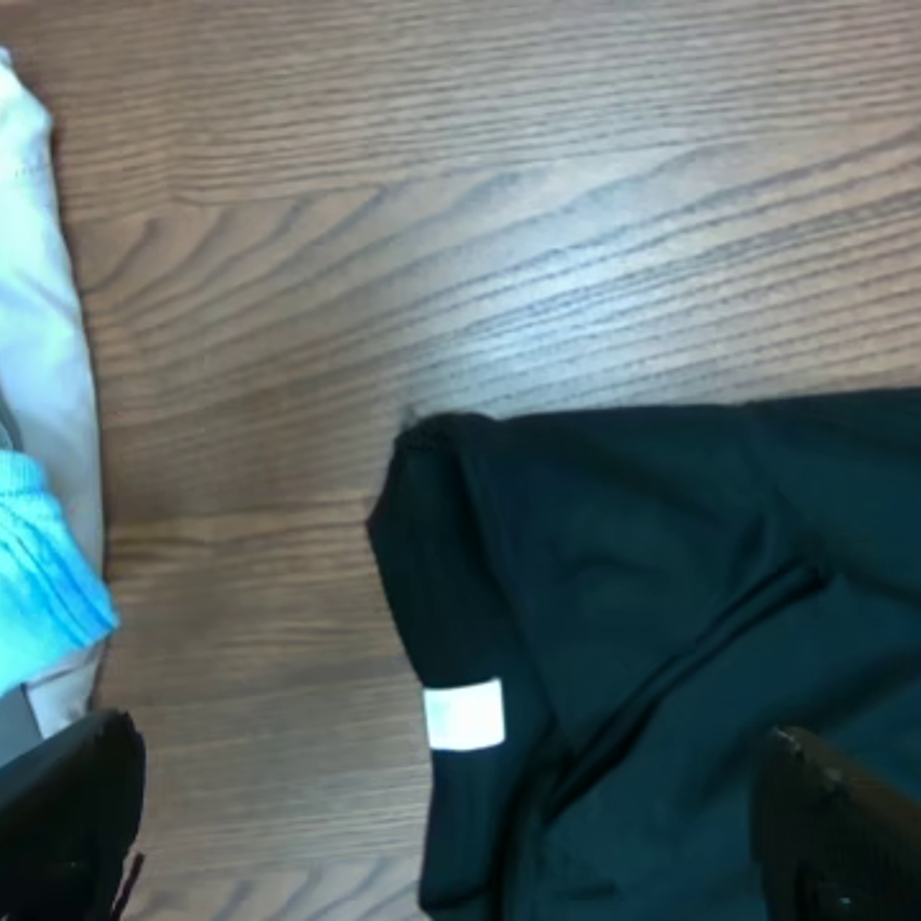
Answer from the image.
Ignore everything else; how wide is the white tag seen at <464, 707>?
I'd put it at 0.031 meters.

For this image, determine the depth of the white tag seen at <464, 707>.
0.341 meters, roughly.

